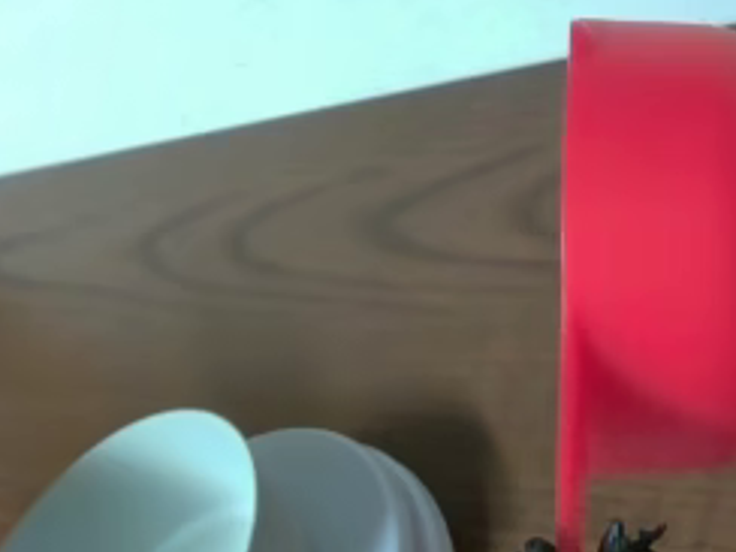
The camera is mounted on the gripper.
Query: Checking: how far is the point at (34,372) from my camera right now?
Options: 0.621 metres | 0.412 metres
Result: 0.621 metres
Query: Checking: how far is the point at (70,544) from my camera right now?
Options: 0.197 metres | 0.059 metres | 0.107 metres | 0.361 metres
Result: 0.361 metres
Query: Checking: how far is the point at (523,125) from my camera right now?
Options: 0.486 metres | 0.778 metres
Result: 0.486 metres
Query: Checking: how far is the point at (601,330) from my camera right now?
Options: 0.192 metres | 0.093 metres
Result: 0.093 metres
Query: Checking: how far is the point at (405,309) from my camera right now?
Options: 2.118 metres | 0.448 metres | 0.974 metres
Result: 0.448 metres
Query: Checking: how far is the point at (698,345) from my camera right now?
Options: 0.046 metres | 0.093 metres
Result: 0.093 metres
